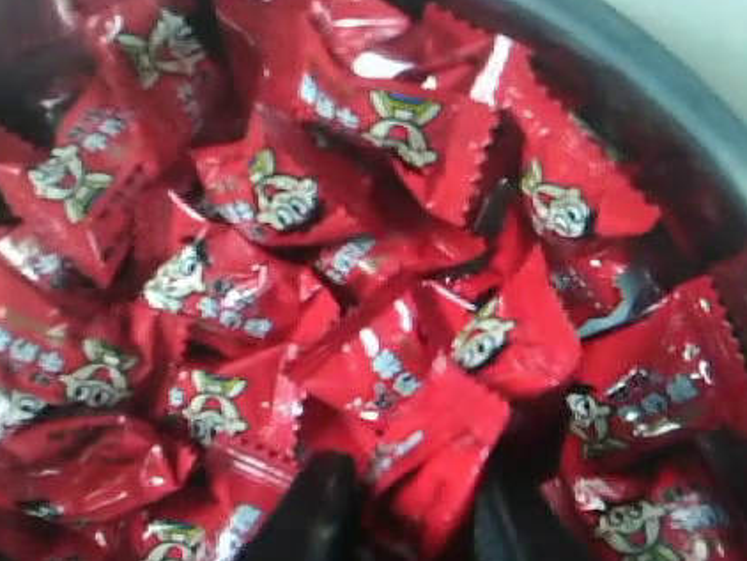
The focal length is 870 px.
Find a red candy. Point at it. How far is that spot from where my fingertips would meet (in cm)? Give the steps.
Where the fingertips would meet: at (410, 511), depth ≈ 12.0 cm
Red candy: at (662, 379), depth ≈ 15.0 cm
Ahead = object depth - fingertip depth = 15.0 - 12.0 = 3.0 cm
Right of the fingertips ≈ 4.3 cm
Down from the fingertips ≈ -1.5 cm
Distance = sqrt(ahead^2 + right^2 + down^2) = sqrt(3.0^2 + 4.3^2 + (-1.5)^2) = 5.5 cm
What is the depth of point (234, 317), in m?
0.159
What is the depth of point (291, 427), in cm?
15.7
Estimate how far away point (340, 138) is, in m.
0.144
